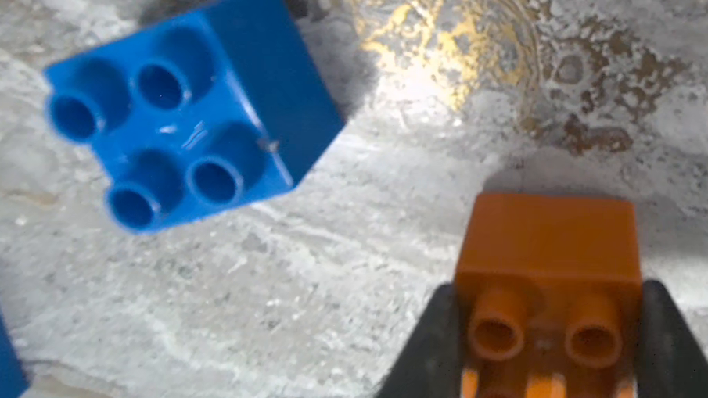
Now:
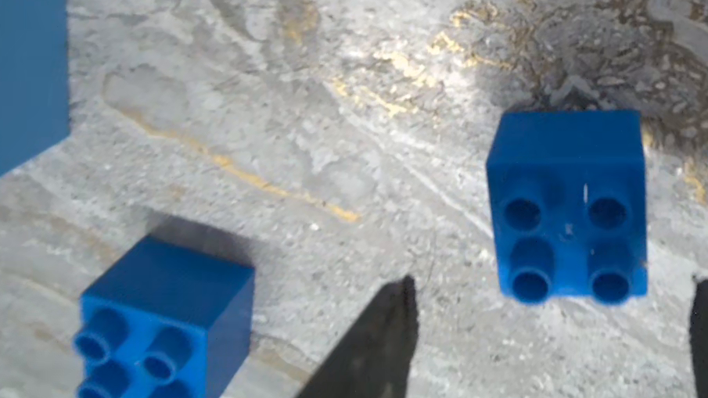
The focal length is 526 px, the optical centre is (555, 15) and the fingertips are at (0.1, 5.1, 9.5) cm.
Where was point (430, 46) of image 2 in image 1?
out of view
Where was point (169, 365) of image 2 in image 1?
out of view
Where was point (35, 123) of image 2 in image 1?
out of view
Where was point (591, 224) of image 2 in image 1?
[151, 107]
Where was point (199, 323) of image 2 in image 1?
out of view
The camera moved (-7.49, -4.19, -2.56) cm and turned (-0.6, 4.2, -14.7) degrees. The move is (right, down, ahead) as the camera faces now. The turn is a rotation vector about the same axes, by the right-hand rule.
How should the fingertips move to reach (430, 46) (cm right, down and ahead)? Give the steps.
Match in image 1: out of view, so can't triangulate
Depth ~ 11.8 cm
Right of the camera = (x - centre x) * depth / focal length = (430 - 555) * 11.8 / 526 = -2.8 cm
Down from the camera = (y - centre y) * depth / focal length = (46 - 15) * 11.8 / 526 = 0.7 cm
From the fingertips = (right, down, depth) - fingertips = (-2.8, 0.7, 11.8) - (0.1, 5.1, 9.5) = (-2.9, -4.4, 2.3) cm
Is that point where the fingertips would close? no
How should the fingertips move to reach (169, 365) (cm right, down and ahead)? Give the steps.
Match in image 1: out of view, so can't triangulate
Depth ~ 12.4 cm
Right of the camera ~ -9.1 cm
Down from the camera ~ 7.7 cm
From the fingertips = (right, down, depth) - fingertips = (-9.1, 7.7, 12.4) - (0.1, 5.1, 9.5) = (-9.2, 2.6, 2.9) cm
Is that point where the fingertips would close? no
